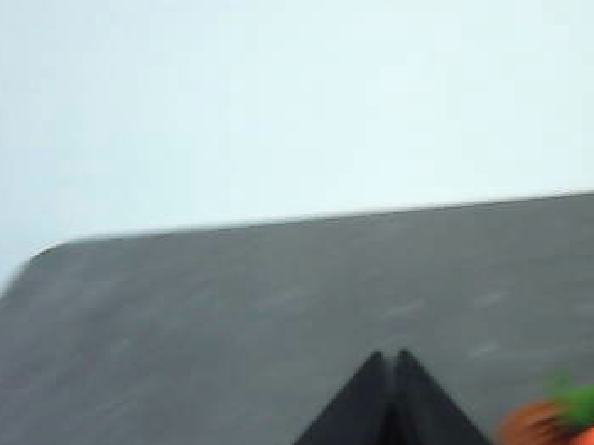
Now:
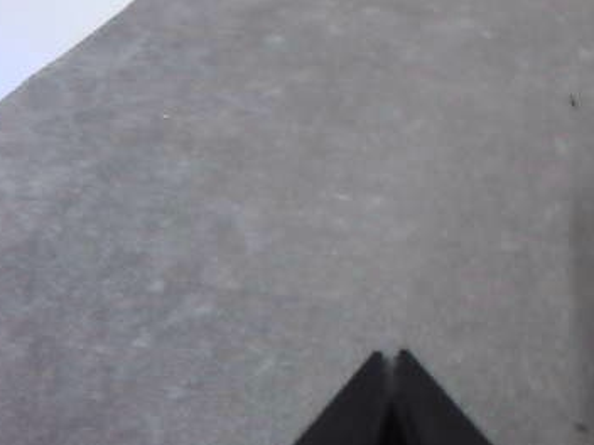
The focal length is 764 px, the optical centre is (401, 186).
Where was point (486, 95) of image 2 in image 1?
[313, 375]
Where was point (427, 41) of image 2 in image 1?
[258, 323]
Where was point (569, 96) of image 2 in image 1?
hidden
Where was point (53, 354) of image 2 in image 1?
out of view
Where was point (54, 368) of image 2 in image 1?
out of view
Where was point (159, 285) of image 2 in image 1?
out of view
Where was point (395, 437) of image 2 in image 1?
on the gripper
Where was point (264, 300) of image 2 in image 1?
out of view
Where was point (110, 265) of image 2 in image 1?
out of view
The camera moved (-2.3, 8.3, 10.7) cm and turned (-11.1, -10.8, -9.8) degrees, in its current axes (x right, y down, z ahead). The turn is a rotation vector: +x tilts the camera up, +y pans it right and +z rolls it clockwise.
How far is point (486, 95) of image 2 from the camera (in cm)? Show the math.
In image 1: (313, 375)
Lens distortion: small
Without the rotation = (313, 375) rotated by (11.1, 10.8, 9.8) degrees = (440, 218)
Disparity in y = 218 - 95 = 123 px
Pixels from centre = 218 - 186 = 32 px
Depth = (focal length * move down - pixels from centre * move ahead) / disparity = (764 * 8.3 - 32 * 10.7) / 123 = (6341.2 - 342.4) / 123 = 5998.8 / 123 = 48.8 cm
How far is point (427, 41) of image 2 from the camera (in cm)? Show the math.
In image 1: (258, 323)
Lens distortion: small
Without the rotation = (258, 323) rotated by (11.1, 10.8, 9.8) degrees = (396, 159)
Disparity in y = 159 - 41 = 118 px
Pixels from centre = 159 - 186 = -27 px
Depth = (focal length * move down - pixels from centre * move ahead) / disparity = (764 * 8.3 - (-27) * 10.7) / 118 = (6341.2 - (-288.9)) / 118 = 6630.1 / 118 = 56.2 cm
